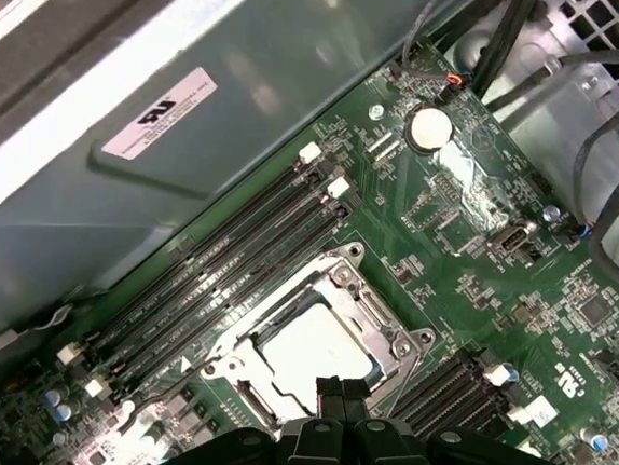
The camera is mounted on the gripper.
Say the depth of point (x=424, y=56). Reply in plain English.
The camera sees point (x=424, y=56) at a depth of 0.211 metres.
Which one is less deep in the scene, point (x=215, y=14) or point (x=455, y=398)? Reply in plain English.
In this photo, of point (x=215, y=14) and point (x=455, y=398), the one closer to the camera is point (x=215, y=14).
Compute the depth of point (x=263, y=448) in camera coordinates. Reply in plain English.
The picture puts point (x=263, y=448) at a depth of 0.104 metres.
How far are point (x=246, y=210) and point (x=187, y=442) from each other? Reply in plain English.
Point (x=246, y=210) and point (x=187, y=442) sit about 0.121 metres from each other.
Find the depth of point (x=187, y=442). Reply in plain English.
Measured from the camera, point (x=187, y=442) is 0.215 metres away.
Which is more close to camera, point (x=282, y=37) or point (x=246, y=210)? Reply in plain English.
Comparing point (x=282, y=37) with point (x=246, y=210), the nearer to the camera is point (x=282, y=37).
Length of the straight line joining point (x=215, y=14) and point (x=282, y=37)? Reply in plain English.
Point (x=282, y=37) lies at a distance from point (x=215, y=14) of about 0.052 metres.
